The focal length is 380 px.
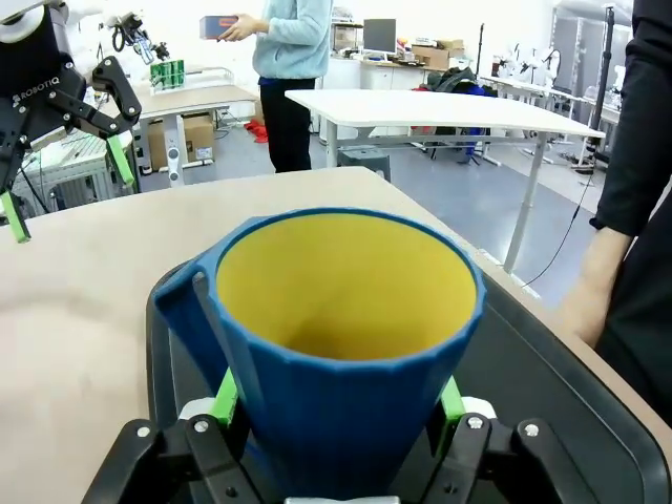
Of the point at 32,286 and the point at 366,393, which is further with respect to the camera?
the point at 32,286

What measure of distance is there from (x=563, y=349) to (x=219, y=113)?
4.382 metres

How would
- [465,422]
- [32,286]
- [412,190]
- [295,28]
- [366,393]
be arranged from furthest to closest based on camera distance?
1. [412,190]
2. [295,28]
3. [32,286]
4. [465,422]
5. [366,393]

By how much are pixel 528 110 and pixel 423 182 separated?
153.2 cm

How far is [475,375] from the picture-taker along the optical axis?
23.0 cm

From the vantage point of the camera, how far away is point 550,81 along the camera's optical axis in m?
4.383

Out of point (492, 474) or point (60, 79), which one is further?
point (60, 79)

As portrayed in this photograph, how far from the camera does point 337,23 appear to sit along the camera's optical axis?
374.1cm

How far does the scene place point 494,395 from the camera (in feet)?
0.706

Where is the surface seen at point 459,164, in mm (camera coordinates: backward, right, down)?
(-3408, 1167, -939)

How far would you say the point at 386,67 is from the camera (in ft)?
10.899

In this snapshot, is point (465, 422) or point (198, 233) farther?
point (198, 233)

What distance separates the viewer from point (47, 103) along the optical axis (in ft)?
0.656

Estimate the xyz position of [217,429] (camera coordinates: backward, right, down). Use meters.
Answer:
(-0.094, -0.033, 0.046)

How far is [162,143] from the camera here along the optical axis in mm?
2750

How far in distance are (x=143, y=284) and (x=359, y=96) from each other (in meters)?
1.132

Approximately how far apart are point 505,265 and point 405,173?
4.781 feet

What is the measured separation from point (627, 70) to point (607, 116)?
4.336 metres

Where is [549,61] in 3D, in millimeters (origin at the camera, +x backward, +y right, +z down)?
(-4261, 3034, -2873)

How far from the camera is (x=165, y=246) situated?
1.160 ft

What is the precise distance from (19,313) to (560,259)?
2.407 metres

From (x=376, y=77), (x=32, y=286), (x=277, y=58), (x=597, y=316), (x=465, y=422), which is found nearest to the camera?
(x=465, y=422)

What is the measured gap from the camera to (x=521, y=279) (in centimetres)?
184.8
